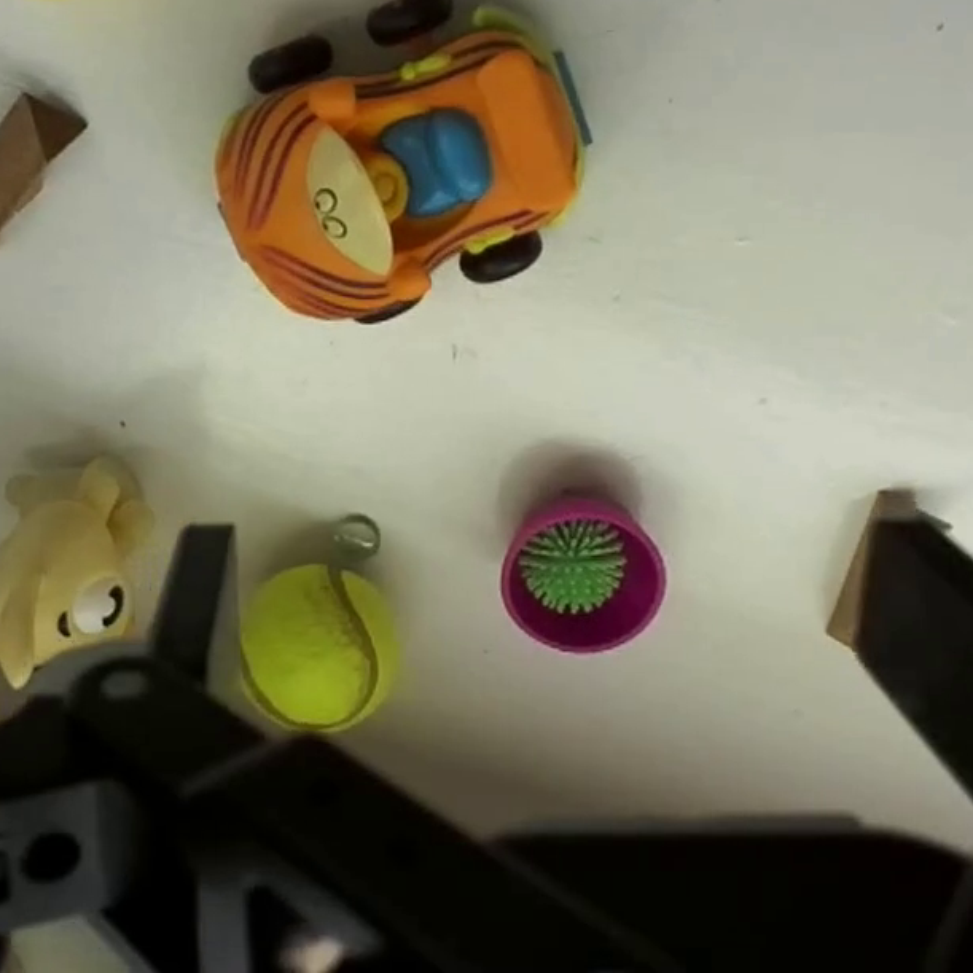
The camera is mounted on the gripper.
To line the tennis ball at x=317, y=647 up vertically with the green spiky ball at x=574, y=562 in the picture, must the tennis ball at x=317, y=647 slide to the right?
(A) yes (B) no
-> A
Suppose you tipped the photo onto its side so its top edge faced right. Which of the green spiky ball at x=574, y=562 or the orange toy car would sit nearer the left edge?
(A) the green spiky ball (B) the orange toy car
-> A
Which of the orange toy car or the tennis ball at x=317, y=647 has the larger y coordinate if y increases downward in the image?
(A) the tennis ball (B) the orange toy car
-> A
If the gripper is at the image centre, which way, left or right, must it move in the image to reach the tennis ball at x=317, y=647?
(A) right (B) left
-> B
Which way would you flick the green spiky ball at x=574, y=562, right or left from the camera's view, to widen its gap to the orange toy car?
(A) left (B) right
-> B
